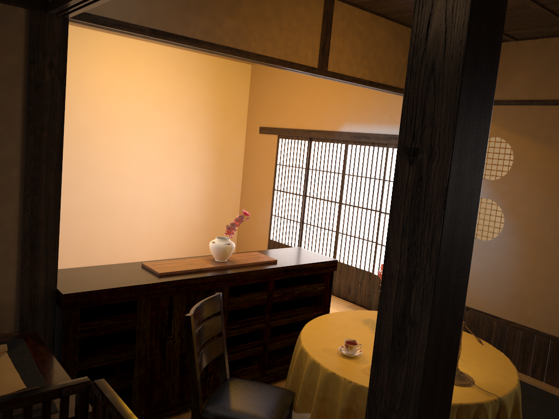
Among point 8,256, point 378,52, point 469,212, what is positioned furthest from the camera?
point 378,52

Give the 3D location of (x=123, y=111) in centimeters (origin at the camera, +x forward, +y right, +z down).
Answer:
(639, -207, -112)

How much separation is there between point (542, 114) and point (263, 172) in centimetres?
402

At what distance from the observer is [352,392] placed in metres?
2.52

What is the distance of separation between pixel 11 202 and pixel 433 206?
93.6 inches

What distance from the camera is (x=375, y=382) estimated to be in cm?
87

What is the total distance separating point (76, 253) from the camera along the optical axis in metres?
6.27

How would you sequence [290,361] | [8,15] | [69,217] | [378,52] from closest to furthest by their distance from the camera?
[8,15] < [290,361] < [378,52] < [69,217]

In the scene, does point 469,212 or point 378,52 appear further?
point 378,52

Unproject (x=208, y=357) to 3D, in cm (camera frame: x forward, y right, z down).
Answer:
(279, -41, 93)

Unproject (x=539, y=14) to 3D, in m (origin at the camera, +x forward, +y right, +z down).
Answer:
(3.68, 1.98, -1.38)

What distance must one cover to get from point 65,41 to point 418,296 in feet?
7.93

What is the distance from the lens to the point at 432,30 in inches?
30.8

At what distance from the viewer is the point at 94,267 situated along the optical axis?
3186 millimetres

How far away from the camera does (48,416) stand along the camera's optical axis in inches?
69.3

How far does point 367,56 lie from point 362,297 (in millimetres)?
3079

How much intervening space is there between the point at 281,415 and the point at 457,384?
37.5 inches

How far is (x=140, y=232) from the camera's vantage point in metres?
6.79

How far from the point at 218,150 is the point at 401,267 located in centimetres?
675

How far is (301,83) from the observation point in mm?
6734

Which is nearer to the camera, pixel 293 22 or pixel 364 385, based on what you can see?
pixel 364 385

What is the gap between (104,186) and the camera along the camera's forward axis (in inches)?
251

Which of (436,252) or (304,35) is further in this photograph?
(304,35)
